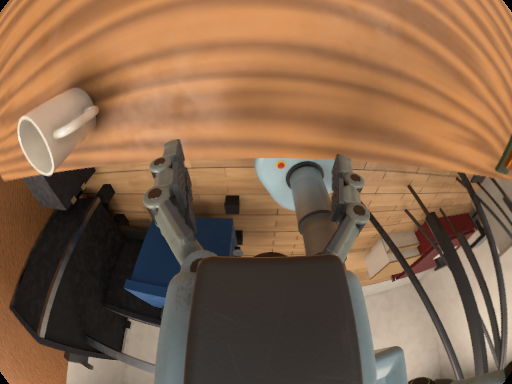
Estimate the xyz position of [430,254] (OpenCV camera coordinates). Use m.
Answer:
(2.163, 0.775, 1.532)

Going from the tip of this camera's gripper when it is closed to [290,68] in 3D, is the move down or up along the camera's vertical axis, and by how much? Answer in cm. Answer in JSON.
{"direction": "up", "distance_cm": 10.2}

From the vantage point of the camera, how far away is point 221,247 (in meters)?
1.080

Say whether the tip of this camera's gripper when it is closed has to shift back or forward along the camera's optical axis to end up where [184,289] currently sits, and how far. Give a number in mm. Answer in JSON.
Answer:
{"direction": "back", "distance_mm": 94}

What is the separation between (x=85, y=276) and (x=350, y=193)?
66.29 inches

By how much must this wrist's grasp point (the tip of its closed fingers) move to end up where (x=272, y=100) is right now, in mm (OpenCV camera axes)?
(14, -75, 42)

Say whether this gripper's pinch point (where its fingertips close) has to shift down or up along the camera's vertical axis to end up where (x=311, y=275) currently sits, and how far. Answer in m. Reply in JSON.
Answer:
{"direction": "down", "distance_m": 0.040}

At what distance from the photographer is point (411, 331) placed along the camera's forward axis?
9.539 feet

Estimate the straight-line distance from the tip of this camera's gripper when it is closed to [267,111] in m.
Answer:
0.084

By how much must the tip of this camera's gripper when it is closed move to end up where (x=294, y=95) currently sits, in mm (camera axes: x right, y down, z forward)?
(38, -80, 38)

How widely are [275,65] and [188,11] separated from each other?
0.107 m

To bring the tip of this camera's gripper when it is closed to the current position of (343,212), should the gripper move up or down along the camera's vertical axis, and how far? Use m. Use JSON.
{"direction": "down", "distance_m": 0.036}

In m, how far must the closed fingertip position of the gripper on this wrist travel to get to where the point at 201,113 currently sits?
0.106

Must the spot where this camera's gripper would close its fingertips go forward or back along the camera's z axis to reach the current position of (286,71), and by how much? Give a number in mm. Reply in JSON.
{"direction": "forward", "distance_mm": 20}

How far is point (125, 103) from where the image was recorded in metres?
0.176

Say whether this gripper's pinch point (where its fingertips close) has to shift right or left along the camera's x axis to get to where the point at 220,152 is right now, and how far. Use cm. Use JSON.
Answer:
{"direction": "left", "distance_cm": 4.8}

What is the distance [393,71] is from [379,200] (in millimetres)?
1595

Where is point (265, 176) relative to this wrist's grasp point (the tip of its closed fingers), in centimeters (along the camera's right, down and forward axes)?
(4.3, -5.2, 77.9)

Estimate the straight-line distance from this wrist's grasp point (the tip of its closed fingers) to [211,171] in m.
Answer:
1.127

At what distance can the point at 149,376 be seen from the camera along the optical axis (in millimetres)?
2395
